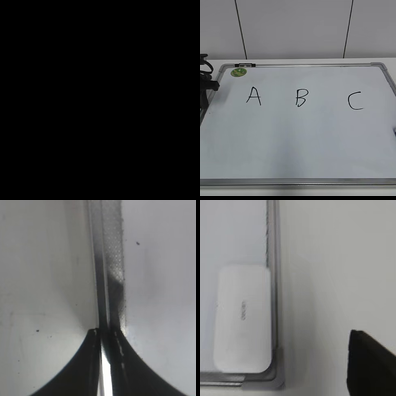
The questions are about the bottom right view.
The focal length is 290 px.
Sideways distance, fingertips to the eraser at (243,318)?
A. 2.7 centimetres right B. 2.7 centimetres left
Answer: B.
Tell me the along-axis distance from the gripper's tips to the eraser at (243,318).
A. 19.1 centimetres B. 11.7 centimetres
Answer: A.
